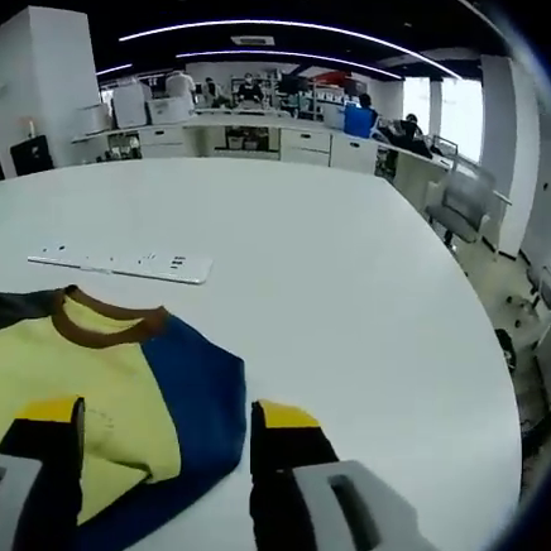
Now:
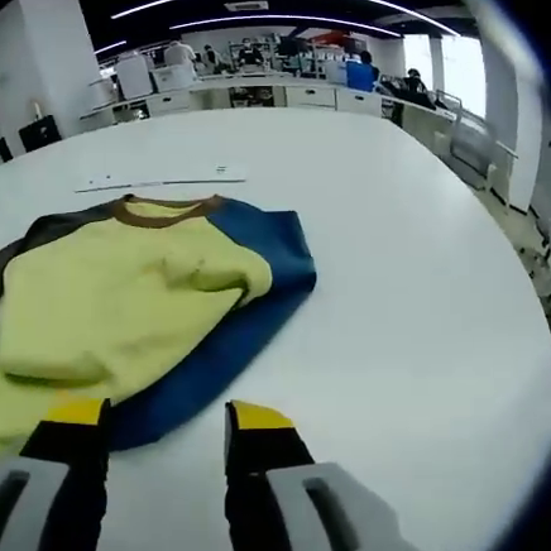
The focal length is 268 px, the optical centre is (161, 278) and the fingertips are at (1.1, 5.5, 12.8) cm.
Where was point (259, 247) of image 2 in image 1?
[182, 415]
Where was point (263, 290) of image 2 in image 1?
[170, 475]
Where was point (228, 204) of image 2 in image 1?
[172, 325]
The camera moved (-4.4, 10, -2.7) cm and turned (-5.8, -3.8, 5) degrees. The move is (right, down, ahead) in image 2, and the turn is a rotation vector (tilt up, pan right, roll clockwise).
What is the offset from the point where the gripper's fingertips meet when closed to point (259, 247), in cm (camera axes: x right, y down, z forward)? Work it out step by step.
In image 1: (182, 415)
Lens distortion: too large to triangulate
Depth ≈ 21.5 cm
Right of the camera ≈ 8.3 cm
Down from the camera ≈ -2.6 cm
Offset = (right, down, depth) - fingertips = (8.3, -2.6, 21.5) - (1.1, 5.5, 12.8) = (7.2, -8.1, 8.7) cm
If I closed now, would that point be between the fingertips? no
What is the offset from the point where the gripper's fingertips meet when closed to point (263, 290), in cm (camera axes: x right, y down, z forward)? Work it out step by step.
In image 1: (170, 475)
Lens distortion: too large to triangulate
Depth ≈ 17.3 cm
Right of the camera ≈ 6.9 cm
Down from the camera ≈ 0.8 cm
Offset = (right, down, depth) - fingertips = (6.9, 0.8, 17.3) - (1.1, 5.5, 12.8) = (5.8, -4.7, 4.5) cm
If I closed now, would that point be between the fingertips? no
